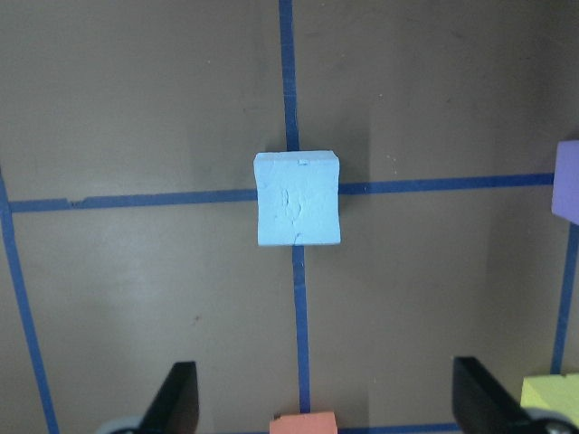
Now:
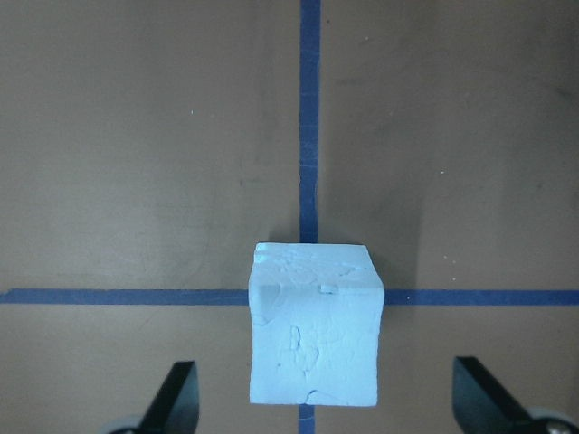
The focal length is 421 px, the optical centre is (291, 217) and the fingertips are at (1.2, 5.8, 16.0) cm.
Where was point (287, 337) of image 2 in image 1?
[279, 197]
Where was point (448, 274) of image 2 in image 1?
[391, 169]
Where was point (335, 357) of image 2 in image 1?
[311, 209]
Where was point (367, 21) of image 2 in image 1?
out of view
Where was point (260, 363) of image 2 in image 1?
[263, 215]
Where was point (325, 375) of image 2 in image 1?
[306, 222]
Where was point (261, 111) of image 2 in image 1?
[254, 58]
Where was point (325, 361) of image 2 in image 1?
[305, 212]
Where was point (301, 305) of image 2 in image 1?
[287, 173]
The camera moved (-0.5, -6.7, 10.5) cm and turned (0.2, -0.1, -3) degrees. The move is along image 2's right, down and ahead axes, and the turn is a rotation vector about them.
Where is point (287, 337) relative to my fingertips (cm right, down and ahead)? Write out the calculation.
Match in image 1: (279, 197)
Lens distortion: small
Without the rotation = (279, 197) rotated by (-0.2, 0.1, 3) degrees = (281, 198)
Disparity in y = 198 - 337 = -139 px
Pixels from centre = 198 - 217 = -19 px
Depth = (focal length * move down - pixels from centre * move ahead) / disparity = (421 * (-6.7) - (-19) * 10.5) / (-139) = (-2820.7 - (-199.5)) / (-139) = -2621.2 / (-139) = 18.9 cm
Right of the camera = (x - centre x) * depth / focal length = (287 - 291) * 18.9 / 421 = -0.2 cm
Down from the camera = (y - centre y) * depth / focal length = (337 - 217) * 18.9 / 421 = 5.4 cm
Offset = (right, down, depth) - fingertips = (-0.2, 5.4, 18.9) - (1.2, 5.8, 16.0) = (-1.4, -0.4, 2.9) cm
Between the fingers? no
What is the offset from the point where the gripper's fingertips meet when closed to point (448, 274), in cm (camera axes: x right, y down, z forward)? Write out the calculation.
Match in image 1: (391, 169)
Lens distortion: small
Without the rotation = (391, 169) rotated by (-0.2, 0.1, 3) degrees = (394, 176)
Disparity in y = 176 - 274 = -98 px
Pixels from centre = 176 - 217 = -41 px
Depth = (focal length * move down - pixels from centre * move ahead) / disparity = (421 * (-6.7) - (-41) * 10.5) / (-98) = (-2820.7 - (-430.5)) / (-98) = -2390.2 / (-98) = 24.4 cm
Right of the camera = (x - centre x) * depth / focal length = (448 - 291) * 24.4 / 421 = 9.1 cm
Down from the camera = (y - centre y) * depth / focal length = (274 - 217) * 24.4 / 421 = 3.3 cm
Offset = (right, down, depth) - fingertips = (9.1, 3.3, 24.4) - (1.2, 5.8, 16.0) = (7.9, -2.5, 8.4) cm
Between the fingers? no
